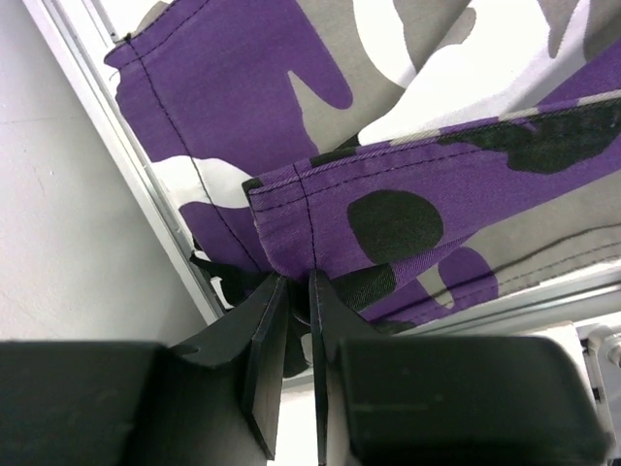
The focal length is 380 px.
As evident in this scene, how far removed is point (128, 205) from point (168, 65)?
0.165m

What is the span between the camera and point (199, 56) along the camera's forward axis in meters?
0.153

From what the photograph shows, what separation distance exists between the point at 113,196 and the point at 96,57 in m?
0.108

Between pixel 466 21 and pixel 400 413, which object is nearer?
pixel 400 413

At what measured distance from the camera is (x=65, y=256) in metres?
0.239

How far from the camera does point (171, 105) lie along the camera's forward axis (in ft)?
0.528

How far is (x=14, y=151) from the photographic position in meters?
0.221

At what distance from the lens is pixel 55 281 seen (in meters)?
0.231

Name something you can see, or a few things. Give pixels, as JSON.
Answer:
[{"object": "trousers", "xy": [408, 146]}]

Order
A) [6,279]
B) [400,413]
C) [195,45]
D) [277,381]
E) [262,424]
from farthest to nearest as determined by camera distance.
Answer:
[6,279] → [195,45] → [277,381] → [262,424] → [400,413]

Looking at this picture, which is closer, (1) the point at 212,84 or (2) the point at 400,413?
(2) the point at 400,413

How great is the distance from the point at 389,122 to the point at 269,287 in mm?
83

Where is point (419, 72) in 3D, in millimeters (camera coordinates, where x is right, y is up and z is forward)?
(42, 66, 149)

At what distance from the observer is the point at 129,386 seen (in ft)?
0.107

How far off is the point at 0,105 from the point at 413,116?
0.233 m

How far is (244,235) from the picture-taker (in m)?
0.183

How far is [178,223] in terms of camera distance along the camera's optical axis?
0.786ft

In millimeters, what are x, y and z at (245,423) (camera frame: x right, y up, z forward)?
(-12, -33, 67)
